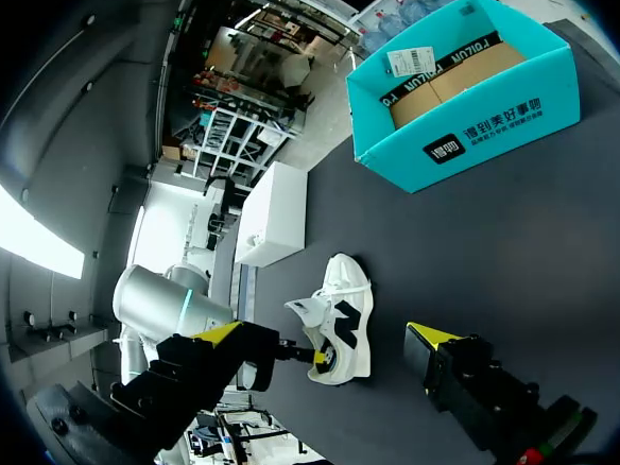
The distance between the lens and the shoe seen at <347, 322> is 41.3 cm.
Out of pixel <207, 194> and the shoebox seen at <469, 100>, closest to the camera is the shoebox seen at <469, 100>.
The range from the camera to pixel <390, 276> is 41.9 cm.
The picture puts pixel <227, 110> at a depth of 285.0 cm.
Of pixel <383, 368> and pixel <401, 110>, the camera is closer to pixel <383, 368>.
The distance between the lens and pixel <157, 133> is 359.2 cm.
